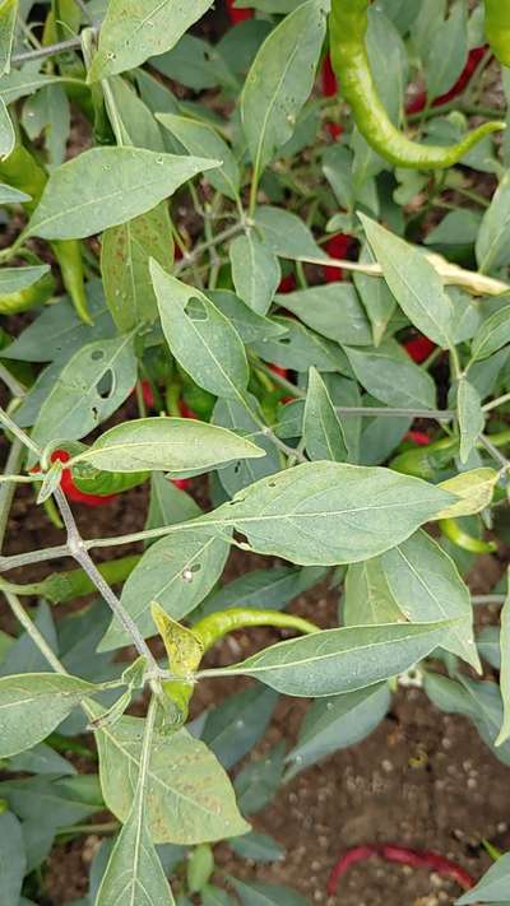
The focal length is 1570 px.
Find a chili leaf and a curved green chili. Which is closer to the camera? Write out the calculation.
Chili leaf: at (342, 659), depth: about 54.8 cm
Curved green chili: at (244, 622), depth: about 70.8 cm
Compare the depths: 54.8 < 70.8
Closer to the camera: chili leaf
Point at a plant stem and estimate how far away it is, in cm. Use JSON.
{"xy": [100, 580], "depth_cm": 55.6}
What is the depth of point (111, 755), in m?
0.606
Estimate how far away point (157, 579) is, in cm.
61.5
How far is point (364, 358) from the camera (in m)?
0.680
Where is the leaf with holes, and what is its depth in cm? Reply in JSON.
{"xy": [200, 337], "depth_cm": 58.5}
